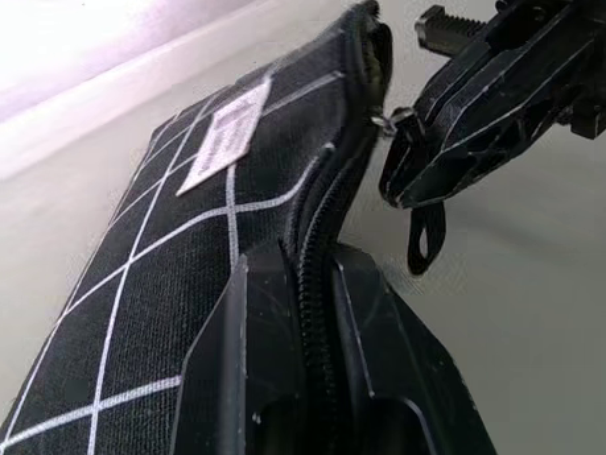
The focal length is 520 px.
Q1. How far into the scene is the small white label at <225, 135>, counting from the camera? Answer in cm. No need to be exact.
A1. About 16 centimetres.

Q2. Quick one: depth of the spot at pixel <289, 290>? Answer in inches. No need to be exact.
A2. About 3 inches.

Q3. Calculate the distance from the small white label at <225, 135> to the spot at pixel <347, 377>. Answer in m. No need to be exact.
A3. About 0.11 metres.

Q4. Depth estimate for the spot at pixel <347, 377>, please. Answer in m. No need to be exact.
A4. About 0.07 metres.

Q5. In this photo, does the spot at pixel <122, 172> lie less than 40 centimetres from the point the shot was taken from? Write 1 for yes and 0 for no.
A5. 1

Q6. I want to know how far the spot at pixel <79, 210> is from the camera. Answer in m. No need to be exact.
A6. About 0.23 metres.

